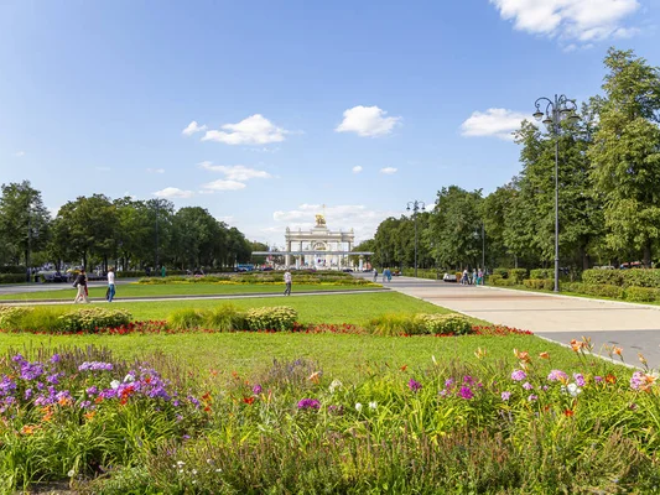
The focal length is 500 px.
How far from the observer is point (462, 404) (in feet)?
14.5

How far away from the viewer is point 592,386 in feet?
15.4

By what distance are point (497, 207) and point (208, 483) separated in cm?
5634

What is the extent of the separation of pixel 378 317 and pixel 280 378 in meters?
8.03

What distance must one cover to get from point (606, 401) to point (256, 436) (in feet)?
10.0

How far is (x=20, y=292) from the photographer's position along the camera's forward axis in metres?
31.2

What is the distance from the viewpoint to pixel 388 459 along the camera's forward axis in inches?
138

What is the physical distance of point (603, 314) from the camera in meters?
18.2

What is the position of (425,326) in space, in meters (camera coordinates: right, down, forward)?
(2.41, 1.99, 12.65)

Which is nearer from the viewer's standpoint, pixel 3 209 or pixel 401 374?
pixel 401 374

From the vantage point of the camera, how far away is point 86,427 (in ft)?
13.6

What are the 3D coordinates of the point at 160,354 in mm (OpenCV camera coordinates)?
(-2228, 1409, 6623)

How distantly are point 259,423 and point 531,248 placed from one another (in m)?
43.7

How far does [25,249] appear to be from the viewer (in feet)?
183

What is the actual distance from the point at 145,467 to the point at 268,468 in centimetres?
91

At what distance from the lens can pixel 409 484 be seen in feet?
11.3

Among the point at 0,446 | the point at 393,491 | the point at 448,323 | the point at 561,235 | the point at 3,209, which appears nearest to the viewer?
the point at 393,491

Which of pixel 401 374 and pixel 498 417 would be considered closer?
pixel 498 417

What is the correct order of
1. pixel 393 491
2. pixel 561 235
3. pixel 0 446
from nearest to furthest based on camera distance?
pixel 393 491 < pixel 0 446 < pixel 561 235

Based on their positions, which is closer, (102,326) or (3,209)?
(102,326)

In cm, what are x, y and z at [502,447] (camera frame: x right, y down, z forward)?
(128, 149, 371)

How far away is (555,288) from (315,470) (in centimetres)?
3294

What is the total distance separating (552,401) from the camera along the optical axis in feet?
14.5
